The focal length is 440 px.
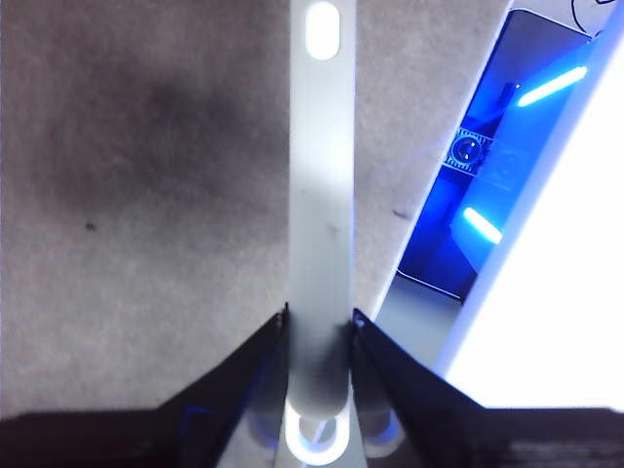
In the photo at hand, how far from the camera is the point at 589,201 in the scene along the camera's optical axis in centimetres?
20.8

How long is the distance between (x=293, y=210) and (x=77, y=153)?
0.157 m

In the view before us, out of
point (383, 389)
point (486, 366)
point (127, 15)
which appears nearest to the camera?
point (383, 389)

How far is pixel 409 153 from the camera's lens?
0.691 ft

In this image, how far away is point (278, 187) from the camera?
217mm

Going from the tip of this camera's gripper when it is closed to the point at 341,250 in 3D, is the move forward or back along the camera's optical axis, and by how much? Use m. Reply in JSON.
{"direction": "back", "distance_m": 0.019}

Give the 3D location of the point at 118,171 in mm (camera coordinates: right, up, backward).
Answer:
(-99, 31, -220)

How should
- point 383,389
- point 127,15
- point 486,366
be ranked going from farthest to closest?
point 486,366
point 127,15
point 383,389

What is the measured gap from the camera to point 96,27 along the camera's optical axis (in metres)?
0.207

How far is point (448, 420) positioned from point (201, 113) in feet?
0.617

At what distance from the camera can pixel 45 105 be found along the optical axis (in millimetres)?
215

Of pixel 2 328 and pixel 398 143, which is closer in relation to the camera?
pixel 398 143

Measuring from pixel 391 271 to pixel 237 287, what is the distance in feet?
0.260

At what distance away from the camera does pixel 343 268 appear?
11.5 centimetres

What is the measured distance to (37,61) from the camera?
0.691 feet

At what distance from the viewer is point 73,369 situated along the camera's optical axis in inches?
9.54

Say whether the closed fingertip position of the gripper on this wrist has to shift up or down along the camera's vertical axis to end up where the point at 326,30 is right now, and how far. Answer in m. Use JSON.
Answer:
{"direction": "up", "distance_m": 0.077}

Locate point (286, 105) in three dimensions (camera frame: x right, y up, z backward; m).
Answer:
(-0.016, 0.061, -0.209)

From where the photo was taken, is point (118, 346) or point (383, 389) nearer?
point (383, 389)

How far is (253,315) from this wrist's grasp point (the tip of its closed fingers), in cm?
10.6

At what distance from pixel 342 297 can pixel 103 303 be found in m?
0.169

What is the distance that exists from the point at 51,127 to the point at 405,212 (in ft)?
0.582

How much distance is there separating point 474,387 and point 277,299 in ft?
0.363

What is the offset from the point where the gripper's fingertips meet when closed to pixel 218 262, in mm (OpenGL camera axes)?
(-51, 12, -94)

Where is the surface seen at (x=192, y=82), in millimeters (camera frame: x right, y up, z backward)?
(-60, 72, -209)

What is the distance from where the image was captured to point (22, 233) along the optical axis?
22.9 cm
